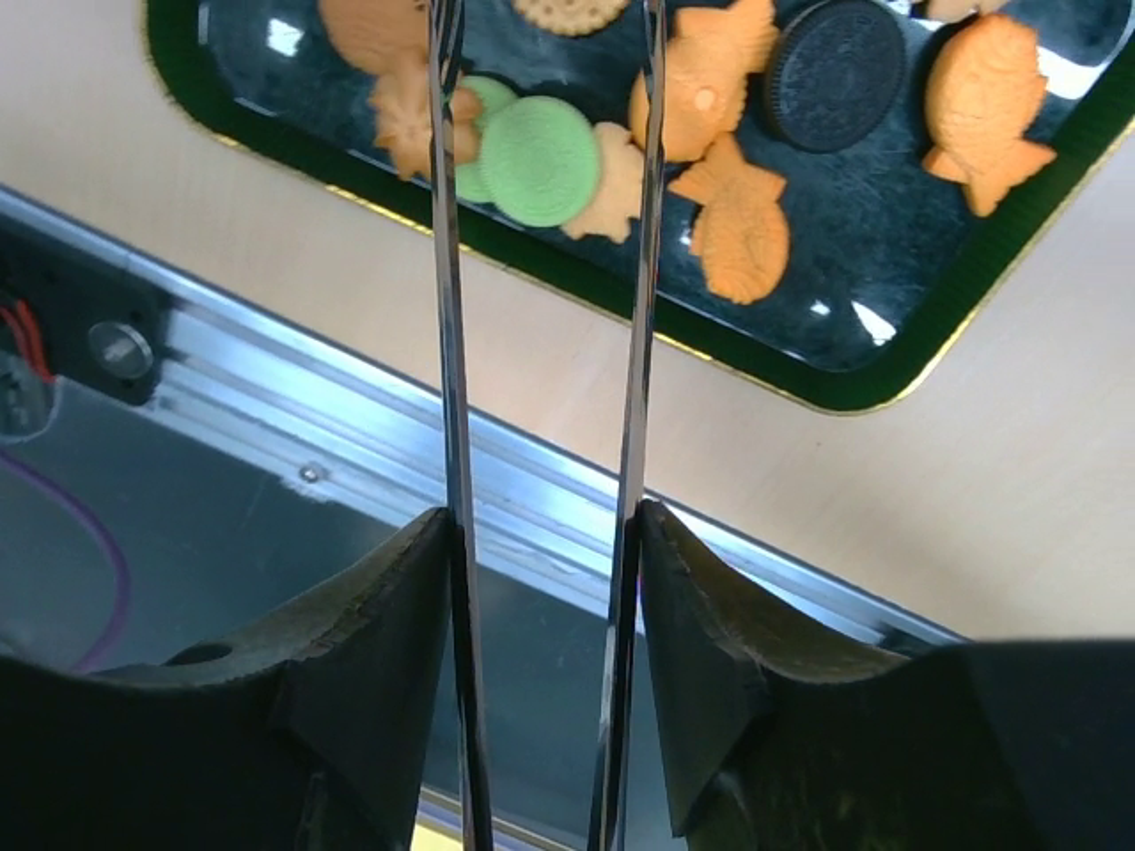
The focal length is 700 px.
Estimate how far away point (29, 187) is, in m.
0.302
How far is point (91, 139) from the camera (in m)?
0.286
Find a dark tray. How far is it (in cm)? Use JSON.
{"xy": [892, 266], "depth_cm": 27.1}
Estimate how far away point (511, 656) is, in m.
0.430
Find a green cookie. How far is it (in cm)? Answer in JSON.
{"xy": [541, 163], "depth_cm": 24.7}
